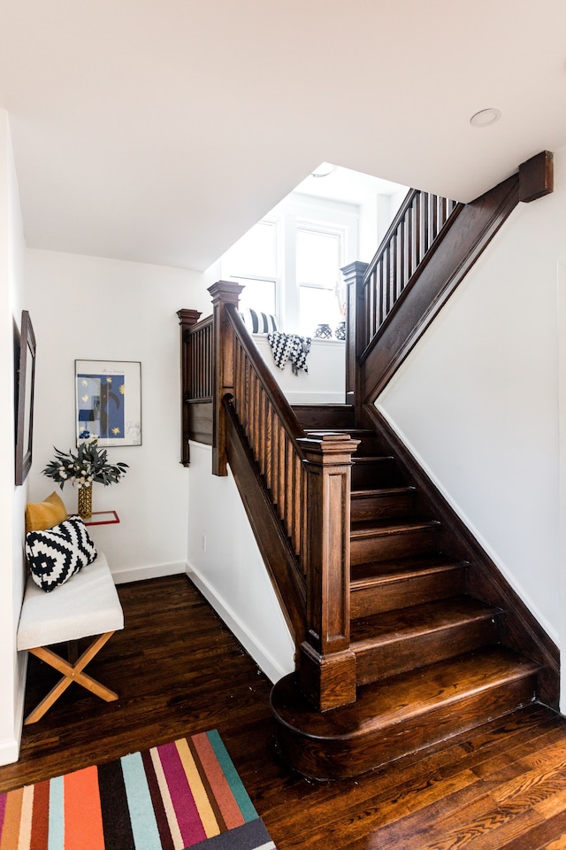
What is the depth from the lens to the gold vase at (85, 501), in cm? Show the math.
Opposite edges: (85, 485), (85, 522)
Actual size across the line of sight ≈ 26.9 cm
Size in the image = 522 − 485 = 37 px
Focal length ≈ 490 px
Depth = focal length × actual size / size in the image = 490 × 26.9 / 37 = 356.2 cm
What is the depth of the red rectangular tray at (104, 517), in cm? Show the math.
Opposite edges: (84, 522), (119, 518)
Actual size across the line of sight ≈ 26.4 cm
Size in the image = √((119 − 84)² + (522 − 518)²) = 35 px
Depth = focal length × actual size / size in the image = 490 × 26.4 / 35 = 369.6 cm
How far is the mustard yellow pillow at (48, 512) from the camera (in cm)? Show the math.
Opposite edges: (25, 523), (65, 507)
Actual size across the line of sight ≈ 26.1 cm
Size in the image = √((65 − 25)² + (523 − 507)²) = 43 px
Depth = focal length × actual size / size in the image = 490 × 26.1 / 43 = 297.4 cm
